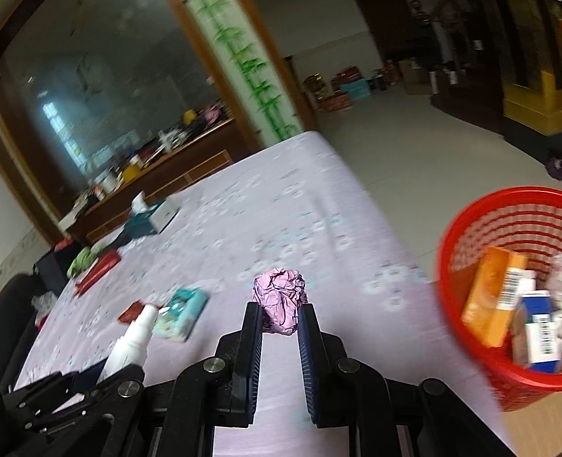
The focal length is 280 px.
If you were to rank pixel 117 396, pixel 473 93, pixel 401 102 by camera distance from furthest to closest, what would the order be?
1. pixel 401 102
2. pixel 473 93
3. pixel 117 396

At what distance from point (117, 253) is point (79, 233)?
0.997 metres

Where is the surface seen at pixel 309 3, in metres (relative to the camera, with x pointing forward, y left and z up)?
(3.356, -0.472, 3.569)

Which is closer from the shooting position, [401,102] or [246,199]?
[246,199]

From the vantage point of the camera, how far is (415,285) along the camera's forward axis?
0.741ft

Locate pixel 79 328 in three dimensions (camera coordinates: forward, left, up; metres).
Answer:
(0.454, 0.430, -0.210)

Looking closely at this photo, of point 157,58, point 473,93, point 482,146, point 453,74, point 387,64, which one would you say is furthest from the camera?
point 387,64

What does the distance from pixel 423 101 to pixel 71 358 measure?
3.633 m

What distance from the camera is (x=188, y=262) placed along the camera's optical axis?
0.460 metres

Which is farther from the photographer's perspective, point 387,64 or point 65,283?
point 387,64

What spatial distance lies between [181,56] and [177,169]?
55.0cm

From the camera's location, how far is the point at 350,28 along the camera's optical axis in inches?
140.84

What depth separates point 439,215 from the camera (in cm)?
134.3

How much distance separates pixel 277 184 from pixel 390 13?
15.518ft

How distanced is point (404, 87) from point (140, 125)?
12.175 feet

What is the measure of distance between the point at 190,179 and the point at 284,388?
1153 mm

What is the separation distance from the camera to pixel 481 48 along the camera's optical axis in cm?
191.8

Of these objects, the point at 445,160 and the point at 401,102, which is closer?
the point at 445,160

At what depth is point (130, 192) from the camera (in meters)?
1.210

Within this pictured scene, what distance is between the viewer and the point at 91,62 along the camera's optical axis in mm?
1030

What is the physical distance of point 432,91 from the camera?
269.8 cm

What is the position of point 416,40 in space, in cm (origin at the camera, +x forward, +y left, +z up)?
(218.6, -141.2, 197.6)

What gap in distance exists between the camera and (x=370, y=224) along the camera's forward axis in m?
0.320
